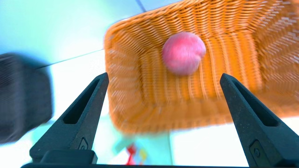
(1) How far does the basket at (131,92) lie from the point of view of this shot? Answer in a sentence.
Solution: The basket at (131,92) sits about 302 mm away.
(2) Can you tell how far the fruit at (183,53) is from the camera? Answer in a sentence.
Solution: The camera is 241 mm from the fruit at (183,53).
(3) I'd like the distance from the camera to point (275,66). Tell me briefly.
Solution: About 234 mm.
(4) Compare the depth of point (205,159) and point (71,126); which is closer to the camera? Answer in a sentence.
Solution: Point (71,126) is nearer.
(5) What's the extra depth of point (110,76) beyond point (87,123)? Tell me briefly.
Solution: Approximately 188 mm.
